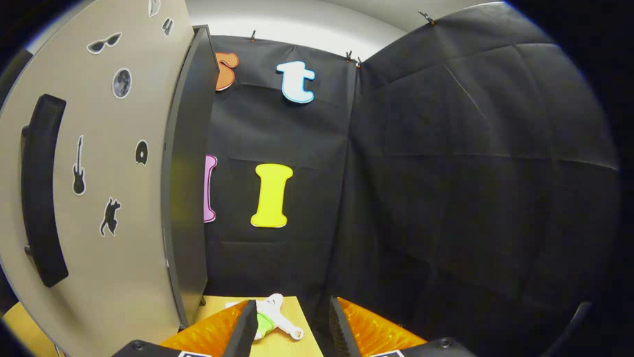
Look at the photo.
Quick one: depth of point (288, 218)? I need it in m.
0.907
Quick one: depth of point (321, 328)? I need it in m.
0.900
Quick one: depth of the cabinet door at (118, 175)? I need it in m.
0.187
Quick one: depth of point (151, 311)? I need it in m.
0.217
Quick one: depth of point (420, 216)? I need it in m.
0.593
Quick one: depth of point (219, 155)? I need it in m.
0.788
